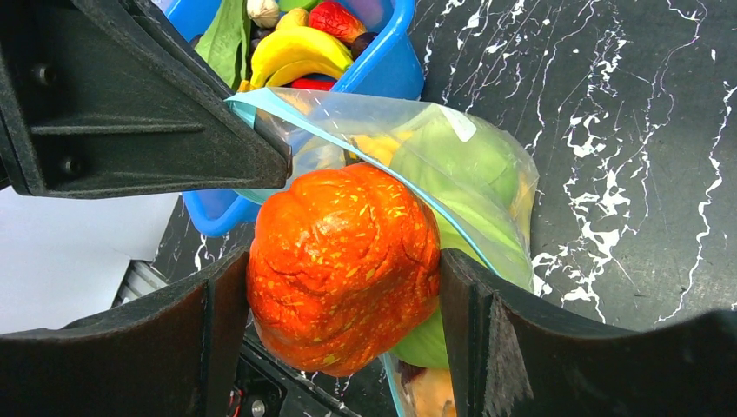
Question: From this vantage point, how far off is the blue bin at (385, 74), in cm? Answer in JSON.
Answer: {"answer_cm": 36.2}

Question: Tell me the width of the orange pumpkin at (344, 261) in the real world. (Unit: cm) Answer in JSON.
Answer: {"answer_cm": 6.5}

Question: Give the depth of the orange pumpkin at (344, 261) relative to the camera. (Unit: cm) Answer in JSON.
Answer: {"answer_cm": 11.2}

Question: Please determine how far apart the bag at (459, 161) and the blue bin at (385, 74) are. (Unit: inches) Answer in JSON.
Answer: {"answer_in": 7.4}

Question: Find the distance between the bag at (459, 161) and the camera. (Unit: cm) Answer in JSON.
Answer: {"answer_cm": 21.1}

